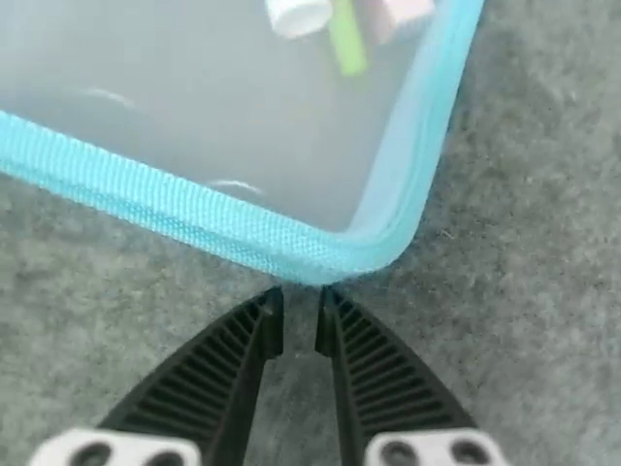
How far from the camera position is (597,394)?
0.154m

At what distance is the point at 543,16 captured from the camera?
6.52 inches

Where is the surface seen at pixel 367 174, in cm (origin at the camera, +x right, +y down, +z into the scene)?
(1.6, -2.0, 14.7)

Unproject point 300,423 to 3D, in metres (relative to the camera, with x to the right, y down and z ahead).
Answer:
(-0.006, 0.059, 0.136)

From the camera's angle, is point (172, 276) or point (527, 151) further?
point (527, 151)

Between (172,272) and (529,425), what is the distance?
0.128 m

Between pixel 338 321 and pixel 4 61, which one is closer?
pixel 338 321

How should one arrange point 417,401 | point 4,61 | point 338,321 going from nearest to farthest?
point 417,401
point 338,321
point 4,61

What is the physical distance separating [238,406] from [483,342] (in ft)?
0.301

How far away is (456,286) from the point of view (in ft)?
0.488

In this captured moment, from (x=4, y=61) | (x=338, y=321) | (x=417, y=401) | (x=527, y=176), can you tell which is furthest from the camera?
(x=527, y=176)

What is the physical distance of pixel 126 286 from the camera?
13.1 cm

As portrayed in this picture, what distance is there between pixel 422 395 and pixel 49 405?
0.349 feet

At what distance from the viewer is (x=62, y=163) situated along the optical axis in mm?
93

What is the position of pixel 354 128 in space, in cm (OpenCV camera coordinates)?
(1.2, -3.6, 14.8)

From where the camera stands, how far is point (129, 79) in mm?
138

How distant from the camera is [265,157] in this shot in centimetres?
14.2

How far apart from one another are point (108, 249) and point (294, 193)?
59 millimetres

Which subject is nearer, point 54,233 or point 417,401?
point 417,401

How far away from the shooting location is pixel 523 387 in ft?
0.490

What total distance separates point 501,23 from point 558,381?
0.425 ft

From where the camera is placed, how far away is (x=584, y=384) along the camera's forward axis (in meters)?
0.153
